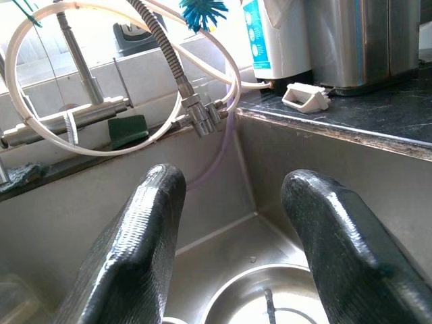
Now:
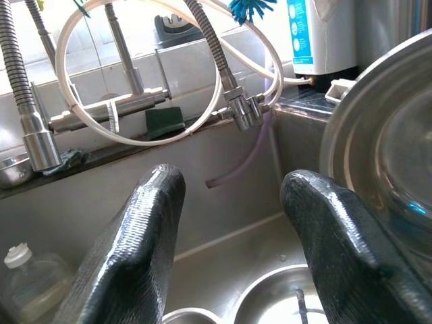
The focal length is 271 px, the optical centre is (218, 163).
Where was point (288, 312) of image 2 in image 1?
[257, 312]
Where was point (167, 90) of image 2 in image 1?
[128, 98]
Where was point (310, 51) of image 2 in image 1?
[267, 56]
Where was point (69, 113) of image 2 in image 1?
[23, 125]
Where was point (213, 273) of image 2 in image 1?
[185, 280]
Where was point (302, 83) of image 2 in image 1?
[263, 87]
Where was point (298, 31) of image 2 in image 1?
[255, 37]
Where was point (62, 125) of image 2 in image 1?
[16, 139]
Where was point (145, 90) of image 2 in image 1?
[105, 100]
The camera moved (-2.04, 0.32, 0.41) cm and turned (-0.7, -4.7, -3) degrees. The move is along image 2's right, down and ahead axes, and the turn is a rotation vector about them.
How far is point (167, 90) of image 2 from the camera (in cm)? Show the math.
Same point in image 1: (128, 98)
Lens distortion: small
Corrected for the turn = (128, 98) rotated by (0.7, 4.7, 3) degrees = (155, 92)
Disparity in x = 155 − 167 = -12 px
Pixels from centre = 155 − 218 = -63 px
Depth = (focal length × move right − pixels from centre × move ahead) / disparity = (271 × (-2.04) − (-63) × 0.41) / (-12) = (-552.84 − (-25.83)) / (-12) = -527.01 / (-12) = 43.9 cm
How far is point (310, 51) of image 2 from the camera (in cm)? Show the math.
Same point in image 1: (267, 56)
Lens distortion: small
Corrected for the turn = (267, 56) rotated by (0.7, 4.7, 3) degrees = (296, 53)
Disparity in x = 296 − 310 = -14 px
Pixels from centre = 296 − 218 = 78 px
Depth = (focal length × move right − pixels from centre × move ahead) / disparity = (271 × (-2.04) − 78 × 0.41) / (-14) = (-552.84 − 31.98) / (-14) = -584.82 / (-14) = 41.8 cm
